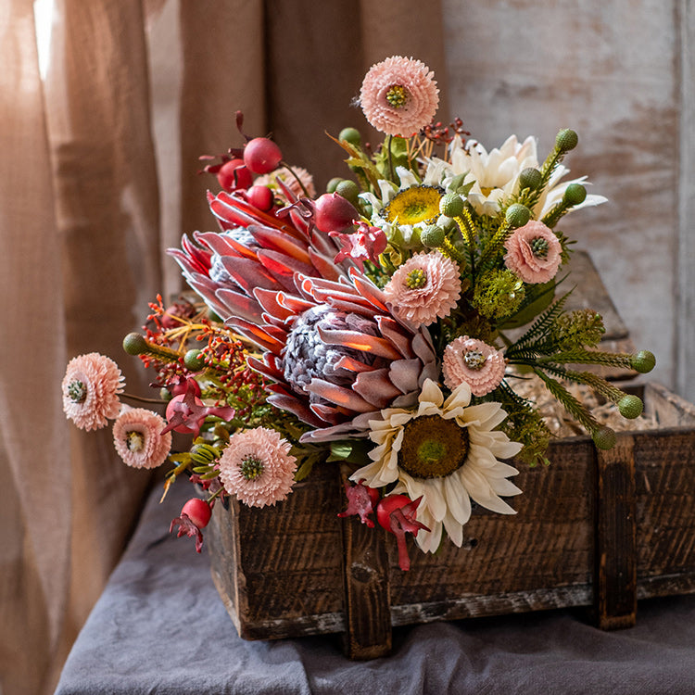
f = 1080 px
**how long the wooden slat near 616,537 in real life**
0.161 m.

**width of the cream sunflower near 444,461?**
0.124 m.

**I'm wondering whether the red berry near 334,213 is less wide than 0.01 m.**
Nope.

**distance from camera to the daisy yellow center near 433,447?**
0.815 m.

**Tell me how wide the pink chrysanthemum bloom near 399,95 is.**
0.063 m.

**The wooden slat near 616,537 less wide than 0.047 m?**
Yep.

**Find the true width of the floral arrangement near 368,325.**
0.434 m.

